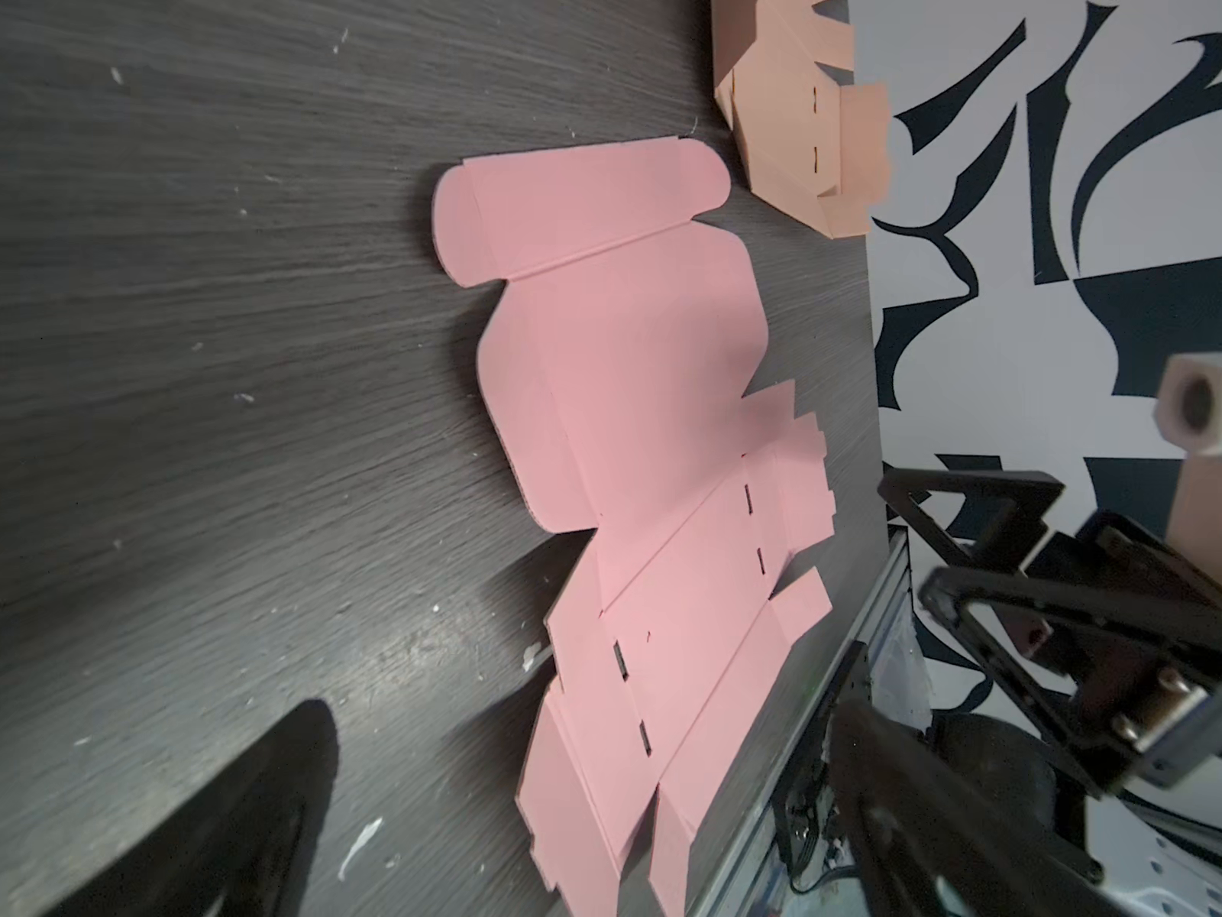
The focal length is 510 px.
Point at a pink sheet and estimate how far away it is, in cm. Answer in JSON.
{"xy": [621, 348], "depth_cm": 23.9}
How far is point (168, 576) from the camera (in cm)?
12.1
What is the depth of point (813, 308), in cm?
42.1
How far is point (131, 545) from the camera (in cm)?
11.6
